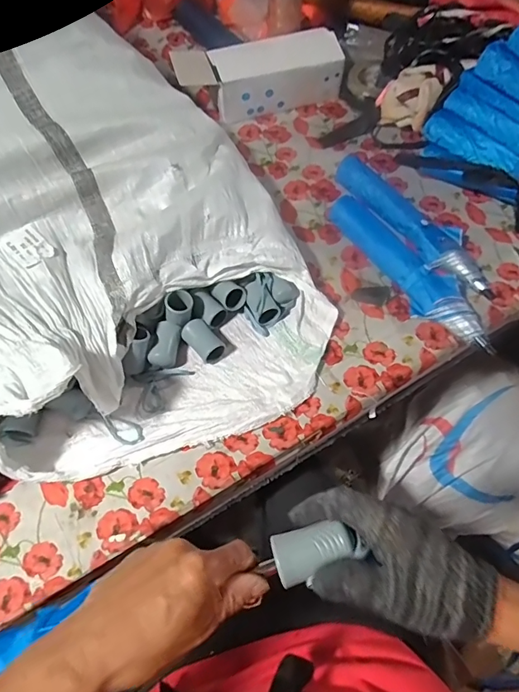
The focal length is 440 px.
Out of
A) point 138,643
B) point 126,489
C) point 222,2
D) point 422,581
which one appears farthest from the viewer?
point 222,2

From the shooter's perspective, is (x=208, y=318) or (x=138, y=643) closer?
(x=138, y=643)

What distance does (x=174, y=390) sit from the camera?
0.600m

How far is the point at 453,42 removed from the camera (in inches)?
27.91

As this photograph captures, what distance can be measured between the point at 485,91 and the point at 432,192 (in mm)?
157

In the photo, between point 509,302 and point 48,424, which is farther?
point 509,302

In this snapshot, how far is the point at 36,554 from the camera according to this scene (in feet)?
1.680

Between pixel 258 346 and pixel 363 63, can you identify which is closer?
pixel 258 346

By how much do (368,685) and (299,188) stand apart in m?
0.684

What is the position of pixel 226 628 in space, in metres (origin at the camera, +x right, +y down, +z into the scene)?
(-0.035, 0.305, 0.480)

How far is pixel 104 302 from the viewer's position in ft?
1.876

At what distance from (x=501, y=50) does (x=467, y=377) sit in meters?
0.561

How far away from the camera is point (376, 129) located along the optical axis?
0.805 metres

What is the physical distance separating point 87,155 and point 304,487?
586 mm

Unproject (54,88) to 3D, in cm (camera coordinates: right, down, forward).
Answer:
(-28.3, -35.7, 61.6)

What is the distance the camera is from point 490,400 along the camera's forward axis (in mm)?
922

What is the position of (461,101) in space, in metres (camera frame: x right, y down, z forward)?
(0.318, -0.385, 0.702)

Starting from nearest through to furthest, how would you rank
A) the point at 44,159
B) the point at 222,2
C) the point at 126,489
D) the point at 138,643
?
the point at 138,643 < the point at 126,489 < the point at 44,159 < the point at 222,2

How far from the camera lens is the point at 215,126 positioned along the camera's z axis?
0.701m

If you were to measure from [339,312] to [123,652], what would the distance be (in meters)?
0.497

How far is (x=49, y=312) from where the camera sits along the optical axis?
1.840 feet

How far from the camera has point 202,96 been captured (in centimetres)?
85.2

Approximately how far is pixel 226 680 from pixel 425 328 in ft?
1.617
